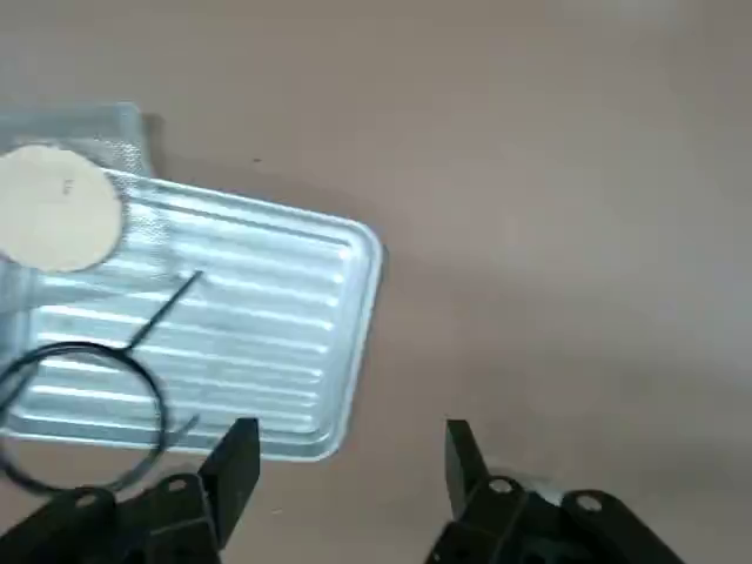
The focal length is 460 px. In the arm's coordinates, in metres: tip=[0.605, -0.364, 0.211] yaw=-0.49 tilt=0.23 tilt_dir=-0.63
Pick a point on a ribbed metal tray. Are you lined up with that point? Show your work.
Ribbed metal tray: pixel (264, 340)
Where the gripper would land: (310, 311)
Gap right in the image ≈ -0.036 m
Gap up in the image ≈ -0.022 m
Image right, in the arm's axes = (cos(yaw), sin(yaw)) = (cos(-0.49), sin(-0.49)) = (0.882, -0.471)
Image up, in the arm's axes = (-sin(yaw), cos(yaw)) = (0.471, 0.882)
Move = gap right * image right + gap up * image up = -0.036 * (0.882, -0.471) + (-0.022) * (0.471, 0.882) = (-0.042, -0.002) m
Target = tip + move = (0.605, -0.364) + (-0.042, -0.002) = (0.563, -0.366) m
Distance to move = sqrt((-0.042)^2 + (-0.002)^2) = 0.042 m
Lined up (within 0.02 m)? 0.042 >= 0.02, so no
